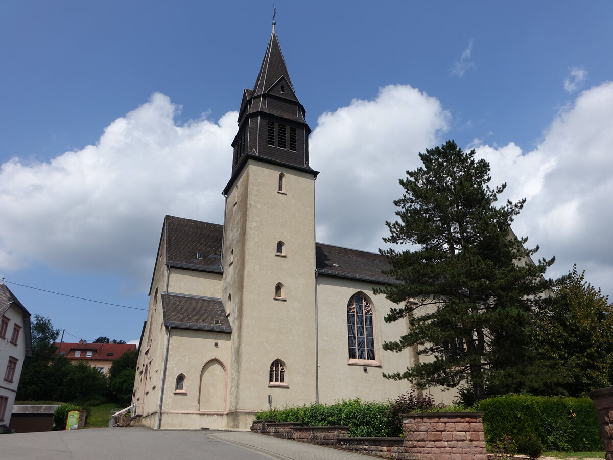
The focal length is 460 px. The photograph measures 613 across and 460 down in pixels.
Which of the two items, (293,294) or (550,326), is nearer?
(550,326)

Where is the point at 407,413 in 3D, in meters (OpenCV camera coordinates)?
(2.49, 4.52, 11.34)

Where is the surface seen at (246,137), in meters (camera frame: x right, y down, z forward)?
(-3.61, -5.60, 28.00)

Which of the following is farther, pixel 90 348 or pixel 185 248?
pixel 90 348

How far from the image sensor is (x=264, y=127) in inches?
1095

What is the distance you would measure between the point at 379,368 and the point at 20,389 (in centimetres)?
4686

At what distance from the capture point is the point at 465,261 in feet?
55.6

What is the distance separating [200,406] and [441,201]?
14508 millimetres

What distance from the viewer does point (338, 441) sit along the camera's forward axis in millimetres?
13227

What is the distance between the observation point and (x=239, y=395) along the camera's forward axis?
21.1m

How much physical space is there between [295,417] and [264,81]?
21.3m

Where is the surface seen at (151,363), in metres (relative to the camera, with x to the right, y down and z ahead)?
(-8.63, 7.40, 25.66)

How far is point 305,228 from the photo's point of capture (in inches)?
1039

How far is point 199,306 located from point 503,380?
15.8 metres

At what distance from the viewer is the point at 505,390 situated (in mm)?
17406

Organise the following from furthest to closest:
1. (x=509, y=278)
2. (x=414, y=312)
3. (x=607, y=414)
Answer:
1. (x=414, y=312)
2. (x=509, y=278)
3. (x=607, y=414)

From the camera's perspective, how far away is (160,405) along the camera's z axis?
68.3 feet

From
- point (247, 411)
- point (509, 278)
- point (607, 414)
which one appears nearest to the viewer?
point (607, 414)

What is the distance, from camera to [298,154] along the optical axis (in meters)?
28.2

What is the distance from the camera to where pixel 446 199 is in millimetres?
18578

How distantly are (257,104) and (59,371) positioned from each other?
1744 inches

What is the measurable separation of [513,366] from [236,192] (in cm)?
1819
